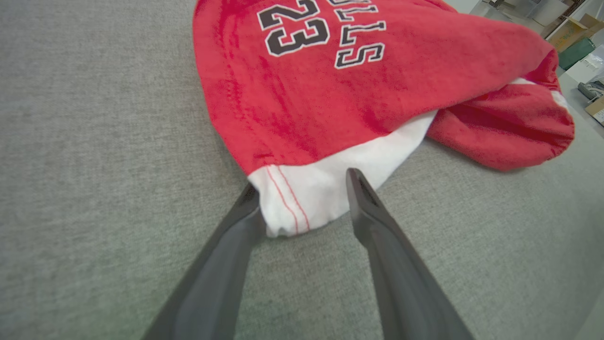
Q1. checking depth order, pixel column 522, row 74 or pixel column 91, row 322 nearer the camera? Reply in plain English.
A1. The closer one is pixel column 91, row 322.

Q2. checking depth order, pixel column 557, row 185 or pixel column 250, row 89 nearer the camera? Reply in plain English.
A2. The closer one is pixel column 250, row 89.

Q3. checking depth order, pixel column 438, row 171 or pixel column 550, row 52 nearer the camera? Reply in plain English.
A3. The closer one is pixel column 438, row 171.

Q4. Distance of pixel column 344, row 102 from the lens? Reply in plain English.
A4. It's about 0.114 m away.

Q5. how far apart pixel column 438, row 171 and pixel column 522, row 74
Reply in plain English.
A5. Looks like 0.082 m.

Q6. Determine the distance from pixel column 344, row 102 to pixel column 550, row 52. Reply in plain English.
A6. It comes to 0.194 m.

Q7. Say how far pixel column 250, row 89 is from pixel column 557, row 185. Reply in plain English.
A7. The distance is about 0.275 m.

